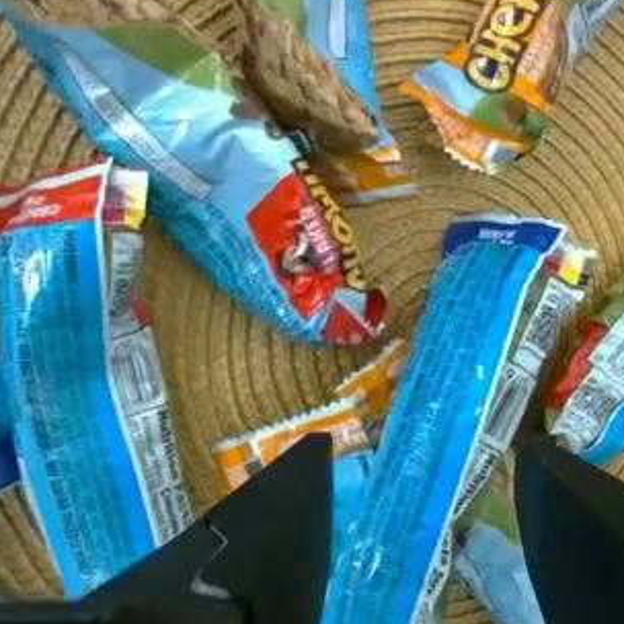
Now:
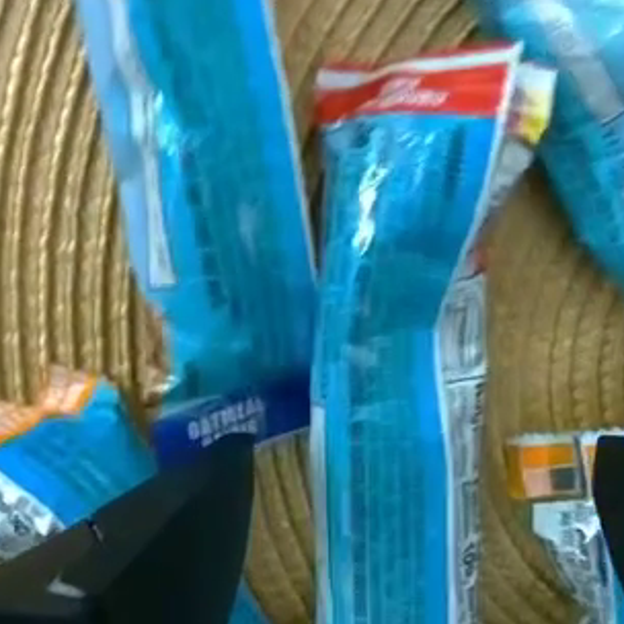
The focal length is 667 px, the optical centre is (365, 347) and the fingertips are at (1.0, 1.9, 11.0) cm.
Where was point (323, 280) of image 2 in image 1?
[1, 360]
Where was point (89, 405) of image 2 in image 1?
out of view
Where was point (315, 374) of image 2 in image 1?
[14, 433]
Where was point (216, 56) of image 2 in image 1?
out of view
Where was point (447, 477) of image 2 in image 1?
[140, 489]
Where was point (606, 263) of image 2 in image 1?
[236, 300]
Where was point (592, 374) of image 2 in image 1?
[269, 383]
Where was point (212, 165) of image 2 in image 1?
out of view
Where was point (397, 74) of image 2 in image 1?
[30, 193]
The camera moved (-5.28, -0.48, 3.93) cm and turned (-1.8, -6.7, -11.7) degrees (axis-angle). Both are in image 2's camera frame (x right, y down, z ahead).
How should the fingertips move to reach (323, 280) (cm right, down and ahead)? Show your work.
Same point in image 1: (1, 360)
Lens distortion: small
With the camera's turn undone = (1, 360) rotated by (1.8, 6.7, 11.7) degrees = (102, 276)
Parallax in x = 102 - 323 = -221 px
Pixels from centre = 102 - 365 = -263 px
Depth = (focal length * move right - pixels from centre * move ahead) / parallax = (667 * (-5.28) - (-263) * 3.93) / (-221) = (-3521.76 - (-1033.59)) / (-221) = -2488.17 / (-221) = 11.3 cm
Right of the camera = (x - centre x) * depth / focal length = (323 - 365) * 11.3 / 667 = -0.7 cm
Down from the camera = (y - centre y) * depth / focal length = (280 - 347) * 11.3 / 667 = -1.1 cm
From the fingertips = (right, down, depth) - fingertips = (-0.7, -1.1, 11.3) - (1.0, 1.9, 11.0) = (-1.7, -3.0, 0.3) cm
Between the fingers? no
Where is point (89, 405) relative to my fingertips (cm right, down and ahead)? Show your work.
Same point in image 1: out of view, so can't triangulate
Depth: about 12.0 cm
Right of the camera = (x - centre x) * depth / focal length = (89 - 365) * 12.0 / 667 = -5.0 cm
Down from the camera = (y - centre y) * depth / focal length = (405 - 347) * 12.0 / 667 = 1.0 cm
From the fingertips = (right, down, depth) - fingertips = (-5.0, 1.0, 12.0) - (1.0, 1.9, 11.0) = (-6.0, -0.9, 1.0) cm
Between the fingers? no
